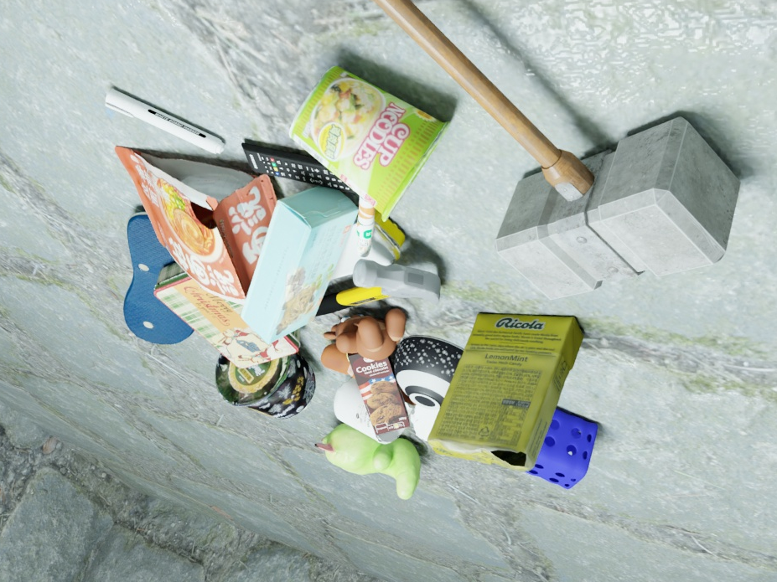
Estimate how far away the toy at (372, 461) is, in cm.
137.5
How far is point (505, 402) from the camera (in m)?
0.80
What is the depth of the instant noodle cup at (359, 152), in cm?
64.0
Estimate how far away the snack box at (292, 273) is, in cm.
81.4
